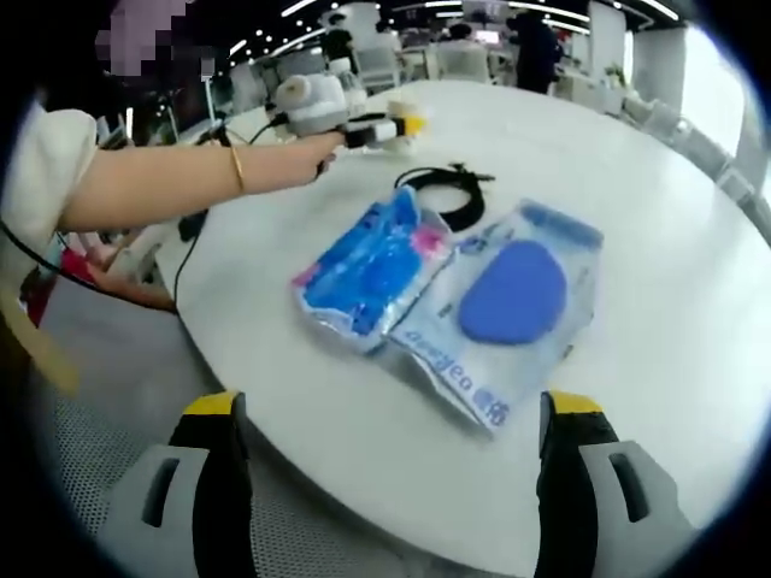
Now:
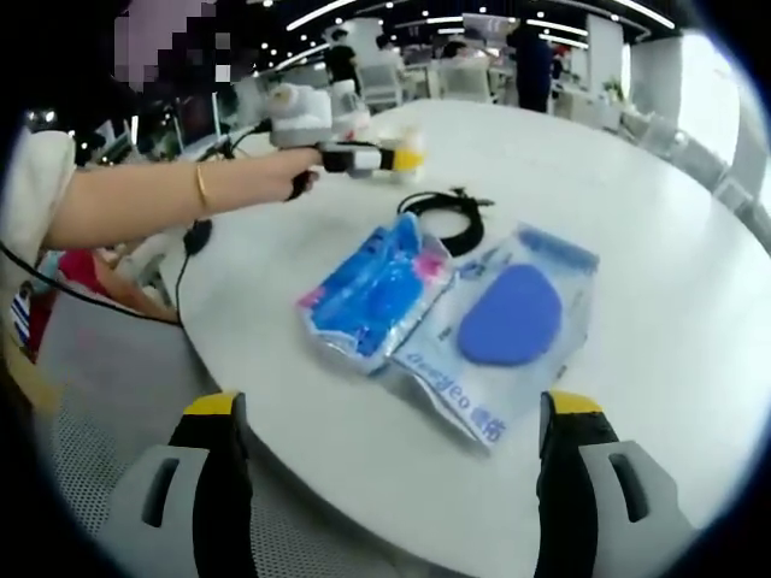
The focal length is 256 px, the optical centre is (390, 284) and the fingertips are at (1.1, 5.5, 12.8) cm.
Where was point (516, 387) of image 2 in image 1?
[520, 366]
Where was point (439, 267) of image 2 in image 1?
[438, 242]
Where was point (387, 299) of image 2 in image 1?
[384, 275]
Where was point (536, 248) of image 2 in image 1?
[539, 224]
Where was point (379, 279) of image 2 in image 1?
[375, 254]
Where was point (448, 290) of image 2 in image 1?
[448, 266]
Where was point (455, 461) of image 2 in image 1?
[457, 446]
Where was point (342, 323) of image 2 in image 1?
[337, 300]
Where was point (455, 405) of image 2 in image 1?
[457, 386]
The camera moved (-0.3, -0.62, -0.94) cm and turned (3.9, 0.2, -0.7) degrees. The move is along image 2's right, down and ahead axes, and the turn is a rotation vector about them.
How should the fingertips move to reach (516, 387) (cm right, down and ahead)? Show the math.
Match in image 1: (520, 366)
Lens distortion: too large to triangulate
Depth: about 15.8 cm
Right of the camera: about 9.0 cm
Down from the camera: about 7.4 cm
Offset = (right, down, depth) - fingertips = (9.0, 7.4, 15.8) - (1.1, 5.5, 12.8) = (7.9, 1.9, 3.0) cm
Would the fingertips close on that exact spot? no
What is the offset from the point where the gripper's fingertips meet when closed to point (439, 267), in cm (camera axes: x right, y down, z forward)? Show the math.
Match in image 1: (438, 242)
Lens distortion: small
Corrected for the turn = (438, 242) rotated by (-3.9, -0.2, 0.7) degrees = (437, 260)
Disparity in y = 260 - 267 = -7 px, too small to triangulate
Depth: about 24.4 cm
Right of the camera = (x - centre x) * depth / focal length = (439 - 390) * 24.4 / 256 = 4.7 cm
Down from the camera = (y - centre y) * depth / focal length = (267 - 284) * 24.4 / 256 = -1.6 cm
Offset = (right, down, depth) - fingertips = (4.7, -1.6, 24.4) - (1.1, 5.5, 12.8) = (3.6, -7.1, 11.6) cm
Would the fingertips close on that exact spot? no
